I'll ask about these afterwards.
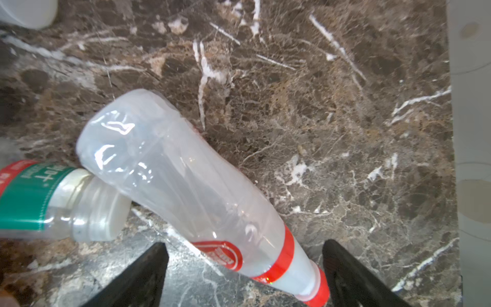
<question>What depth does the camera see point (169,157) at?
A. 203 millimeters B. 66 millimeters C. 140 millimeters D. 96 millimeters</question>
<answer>D</answer>
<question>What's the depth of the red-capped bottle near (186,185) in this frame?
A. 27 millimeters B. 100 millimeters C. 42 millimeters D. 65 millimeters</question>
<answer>B</answer>
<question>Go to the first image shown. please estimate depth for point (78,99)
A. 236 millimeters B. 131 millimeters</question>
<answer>B</answer>
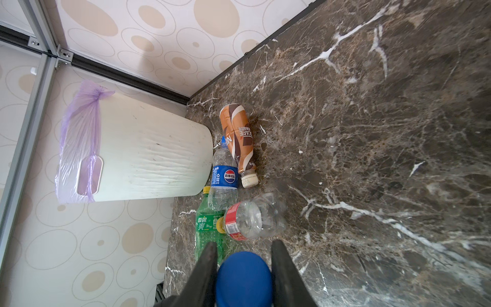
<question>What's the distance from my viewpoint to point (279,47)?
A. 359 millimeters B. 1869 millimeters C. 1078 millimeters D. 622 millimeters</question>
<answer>A</answer>
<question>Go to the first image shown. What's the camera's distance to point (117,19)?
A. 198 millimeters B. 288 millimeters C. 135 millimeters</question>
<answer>C</answer>
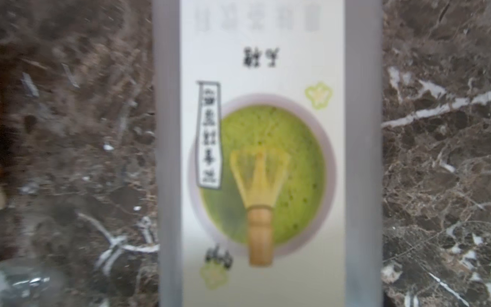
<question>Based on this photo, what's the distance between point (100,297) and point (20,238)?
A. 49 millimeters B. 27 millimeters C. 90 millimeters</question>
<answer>C</answer>
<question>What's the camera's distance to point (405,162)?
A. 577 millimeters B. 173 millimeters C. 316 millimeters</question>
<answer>B</answer>
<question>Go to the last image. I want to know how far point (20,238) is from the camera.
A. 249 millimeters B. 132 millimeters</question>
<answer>A</answer>
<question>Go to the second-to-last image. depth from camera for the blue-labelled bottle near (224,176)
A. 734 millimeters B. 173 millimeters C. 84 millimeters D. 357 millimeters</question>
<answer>D</answer>
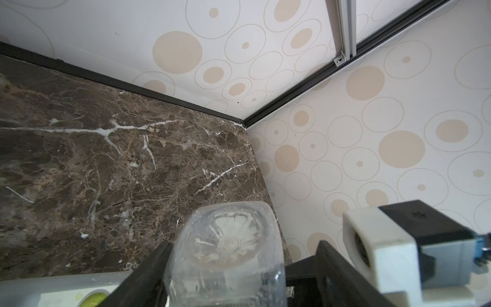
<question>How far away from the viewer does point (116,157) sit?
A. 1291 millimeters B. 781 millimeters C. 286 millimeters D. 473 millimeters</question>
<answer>C</answer>
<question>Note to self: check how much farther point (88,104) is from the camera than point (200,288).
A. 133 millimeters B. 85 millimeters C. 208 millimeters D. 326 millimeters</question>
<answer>C</answer>
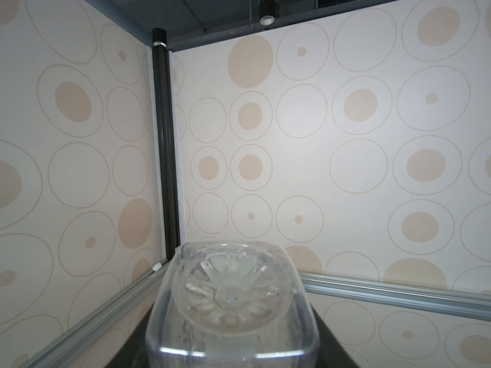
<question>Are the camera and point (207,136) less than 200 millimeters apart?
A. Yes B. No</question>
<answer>B</answer>
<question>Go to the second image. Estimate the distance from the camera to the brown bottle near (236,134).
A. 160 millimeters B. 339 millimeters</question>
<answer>B</answer>
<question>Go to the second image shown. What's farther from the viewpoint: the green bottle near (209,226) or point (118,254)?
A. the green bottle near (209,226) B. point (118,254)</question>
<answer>B</answer>
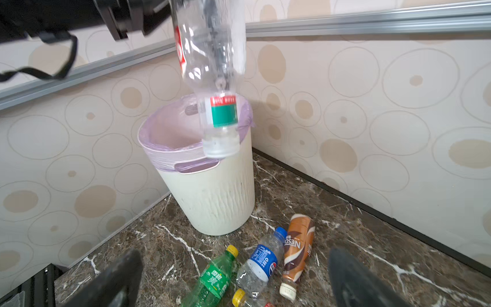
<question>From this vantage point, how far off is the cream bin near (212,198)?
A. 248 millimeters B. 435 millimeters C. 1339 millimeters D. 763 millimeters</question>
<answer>B</answer>
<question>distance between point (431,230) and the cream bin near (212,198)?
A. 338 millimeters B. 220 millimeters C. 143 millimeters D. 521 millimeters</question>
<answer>D</answer>
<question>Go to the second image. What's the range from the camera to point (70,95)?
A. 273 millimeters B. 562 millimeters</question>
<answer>B</answer>
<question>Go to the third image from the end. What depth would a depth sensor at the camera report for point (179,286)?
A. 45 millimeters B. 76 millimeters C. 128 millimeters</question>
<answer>B</answer>
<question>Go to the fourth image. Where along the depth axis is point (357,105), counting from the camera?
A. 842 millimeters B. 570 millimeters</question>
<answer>B</answer>
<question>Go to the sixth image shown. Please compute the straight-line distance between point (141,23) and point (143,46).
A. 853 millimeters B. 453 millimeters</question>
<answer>B</answer>
